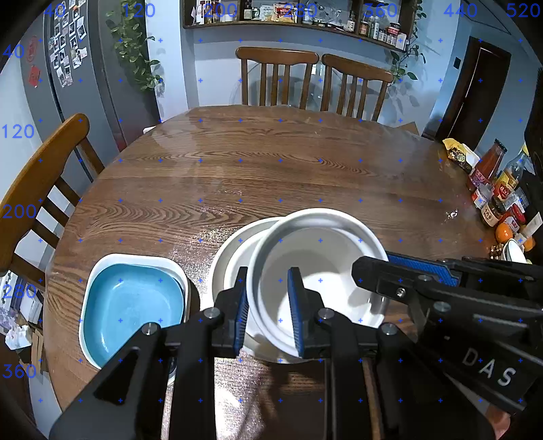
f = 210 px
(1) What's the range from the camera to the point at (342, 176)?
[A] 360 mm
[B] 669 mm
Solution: [A]
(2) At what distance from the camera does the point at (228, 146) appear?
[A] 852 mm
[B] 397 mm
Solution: [B]
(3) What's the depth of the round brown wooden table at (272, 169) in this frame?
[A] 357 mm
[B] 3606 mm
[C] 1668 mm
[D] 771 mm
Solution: [A]
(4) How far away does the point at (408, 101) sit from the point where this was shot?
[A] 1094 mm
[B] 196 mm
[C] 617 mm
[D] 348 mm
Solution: [A]
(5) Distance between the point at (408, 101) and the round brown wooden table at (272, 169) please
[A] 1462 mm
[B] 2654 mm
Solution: [A]
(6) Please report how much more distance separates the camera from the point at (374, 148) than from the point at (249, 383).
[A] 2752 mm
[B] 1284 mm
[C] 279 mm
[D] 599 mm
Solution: [C]
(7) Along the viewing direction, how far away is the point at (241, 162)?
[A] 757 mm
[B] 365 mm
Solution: [B]
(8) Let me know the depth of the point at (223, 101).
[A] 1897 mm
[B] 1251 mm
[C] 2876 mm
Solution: [B]
